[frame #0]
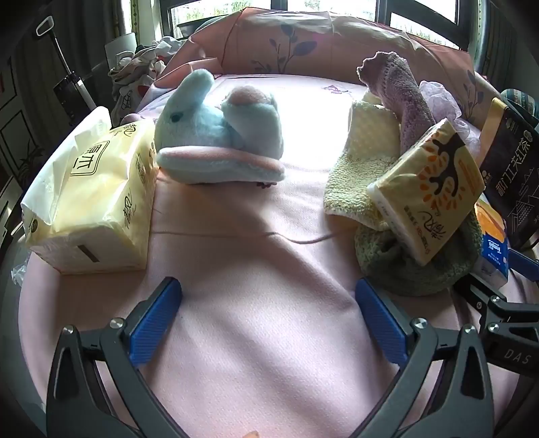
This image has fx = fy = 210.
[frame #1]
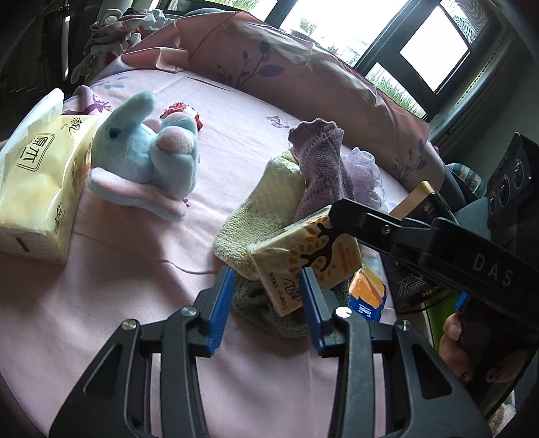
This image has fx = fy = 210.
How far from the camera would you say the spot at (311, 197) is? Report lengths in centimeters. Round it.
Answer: 16
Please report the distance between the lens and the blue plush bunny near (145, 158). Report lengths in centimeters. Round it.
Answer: 12
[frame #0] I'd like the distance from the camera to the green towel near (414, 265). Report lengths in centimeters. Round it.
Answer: 9
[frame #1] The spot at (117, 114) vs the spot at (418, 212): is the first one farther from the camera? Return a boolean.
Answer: false
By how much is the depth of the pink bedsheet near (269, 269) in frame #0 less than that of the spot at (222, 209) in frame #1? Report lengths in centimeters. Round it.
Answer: 8
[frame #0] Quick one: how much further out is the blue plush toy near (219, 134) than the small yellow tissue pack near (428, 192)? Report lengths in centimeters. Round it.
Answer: 4
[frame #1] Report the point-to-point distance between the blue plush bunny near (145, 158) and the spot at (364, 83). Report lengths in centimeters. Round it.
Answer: 66
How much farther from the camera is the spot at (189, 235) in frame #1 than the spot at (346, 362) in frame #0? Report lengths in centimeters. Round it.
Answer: 8
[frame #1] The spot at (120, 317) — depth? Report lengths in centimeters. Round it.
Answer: 10
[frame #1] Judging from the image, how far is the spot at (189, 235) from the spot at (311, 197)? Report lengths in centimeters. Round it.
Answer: 10
